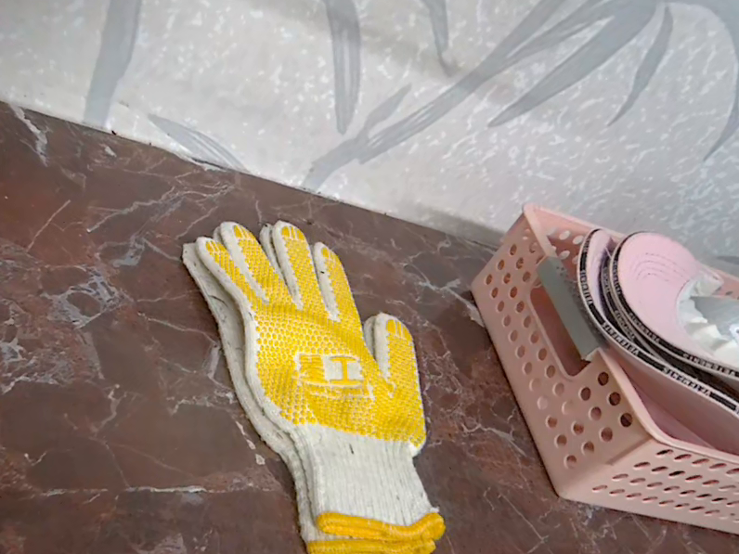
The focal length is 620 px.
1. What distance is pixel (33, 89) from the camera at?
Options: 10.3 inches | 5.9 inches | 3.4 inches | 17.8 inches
17.8 inches
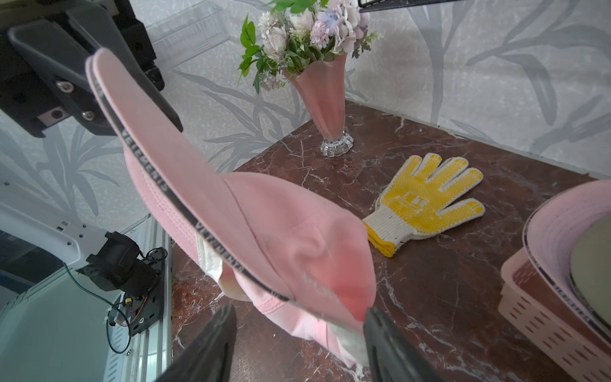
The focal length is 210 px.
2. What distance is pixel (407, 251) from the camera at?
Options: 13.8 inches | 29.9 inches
13.8 inches
